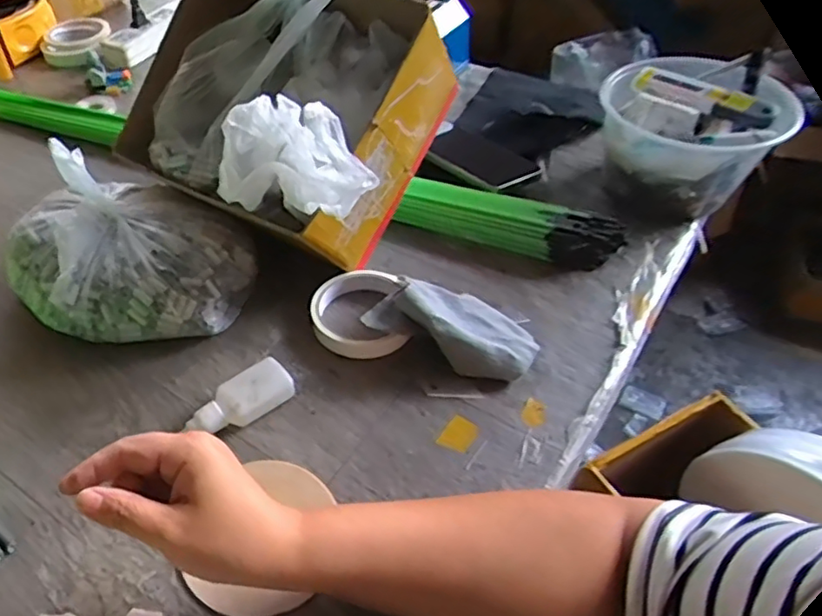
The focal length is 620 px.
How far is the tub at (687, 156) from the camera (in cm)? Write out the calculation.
Endpoints: (601, 129), (802, 127)
Real span ≈ 18.5 cm
Span in the image = sqrt((802 - 601)^2 + (129 - 127)^2) = 201 px
Distance from the camera = focal length * real span / span in the image = 620 * 18.5 / 201 = 57.1 cm
